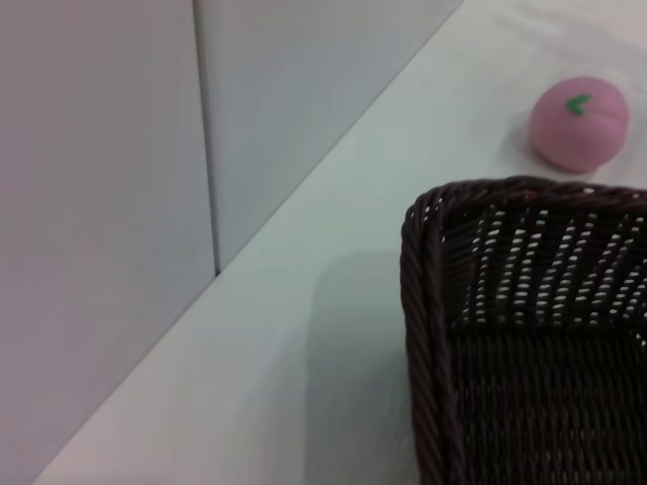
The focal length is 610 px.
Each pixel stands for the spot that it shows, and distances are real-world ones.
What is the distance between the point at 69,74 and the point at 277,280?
0.19 meters

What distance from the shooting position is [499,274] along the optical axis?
0.33m

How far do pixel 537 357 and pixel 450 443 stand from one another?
0.466 ft

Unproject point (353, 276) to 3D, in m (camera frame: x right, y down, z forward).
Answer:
(0.022, 0.019, 0.372)

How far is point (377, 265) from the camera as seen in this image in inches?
14.92

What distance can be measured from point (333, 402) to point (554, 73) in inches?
14.10

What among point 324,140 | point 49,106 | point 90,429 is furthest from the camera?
point 324,140

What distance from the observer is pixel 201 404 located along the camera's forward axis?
0.32 metres

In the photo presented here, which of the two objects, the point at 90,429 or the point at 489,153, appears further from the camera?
the point at 489,153

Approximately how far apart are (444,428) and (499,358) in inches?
5.02

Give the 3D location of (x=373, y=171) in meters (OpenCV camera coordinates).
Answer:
(0.040, -0.052, 0.433)

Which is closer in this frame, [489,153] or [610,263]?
[610,263]

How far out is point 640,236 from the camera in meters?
0.31

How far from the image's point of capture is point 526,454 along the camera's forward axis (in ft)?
0.99

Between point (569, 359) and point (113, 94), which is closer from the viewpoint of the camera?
point (113, 94)

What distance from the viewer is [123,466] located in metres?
0.29

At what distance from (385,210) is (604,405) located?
17.2 centimetres

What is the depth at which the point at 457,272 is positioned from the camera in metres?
0.32

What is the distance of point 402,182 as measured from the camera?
16.82 inches

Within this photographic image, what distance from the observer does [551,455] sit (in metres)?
0.30

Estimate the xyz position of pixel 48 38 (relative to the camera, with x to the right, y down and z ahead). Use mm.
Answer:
(-84, -64, 193)

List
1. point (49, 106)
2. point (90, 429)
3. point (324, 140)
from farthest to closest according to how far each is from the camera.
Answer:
1. point (324, 140)
2. point (90, 429)
3. point (49, 106)
